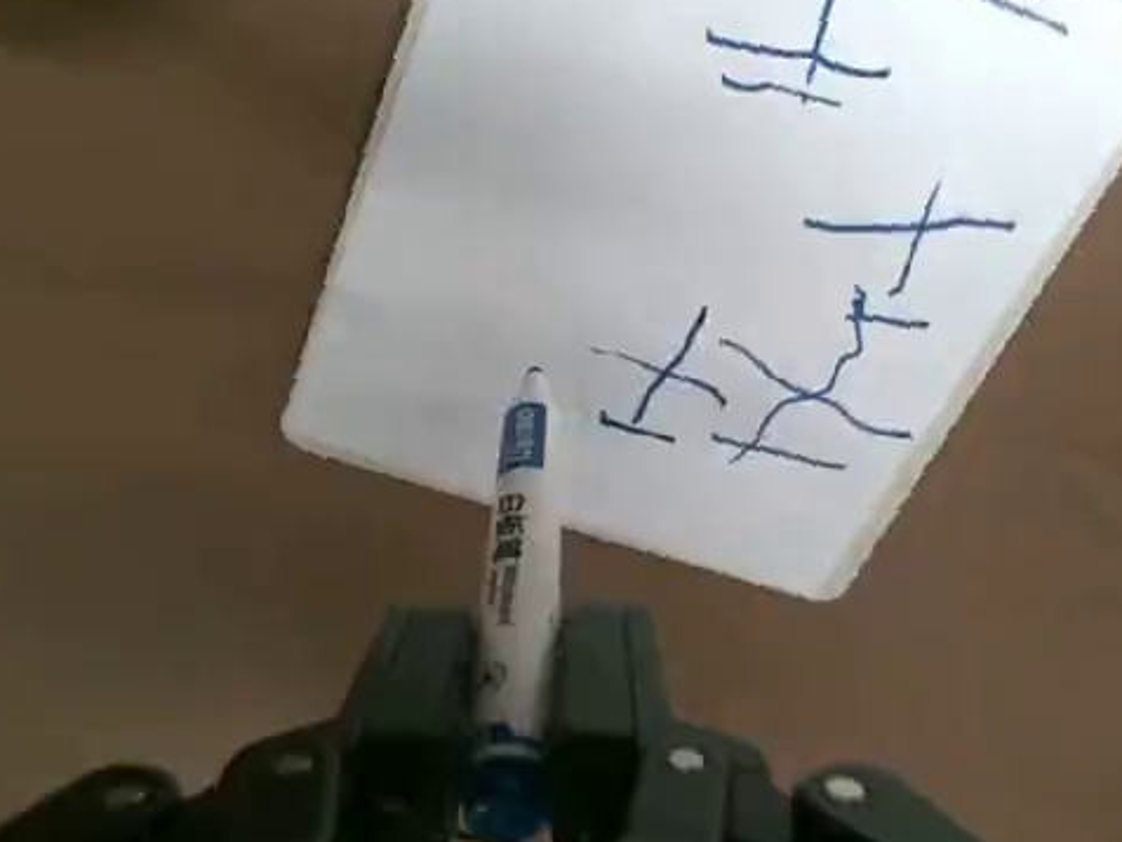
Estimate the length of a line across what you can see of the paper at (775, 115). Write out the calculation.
True span ≈ 21.8 cm
Edge pixels: (417, 2), (1085, 214)
Apparent span = √((1085 − 417)² + (214 − 2)²) = 701 px
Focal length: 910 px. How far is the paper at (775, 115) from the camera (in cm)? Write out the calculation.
Depth = focal length × true span ÷ apparent span = 910 × 21.8 ÷ 701 = 28.3 cm
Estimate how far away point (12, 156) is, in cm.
26.6
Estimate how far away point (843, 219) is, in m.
0.288
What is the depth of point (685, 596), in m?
0.353
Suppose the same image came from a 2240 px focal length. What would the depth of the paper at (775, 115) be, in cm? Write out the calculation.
Depth = focal length × true span ÷ apparent span = 2240 × 21.8 ÷ 701 = 69.7 cm
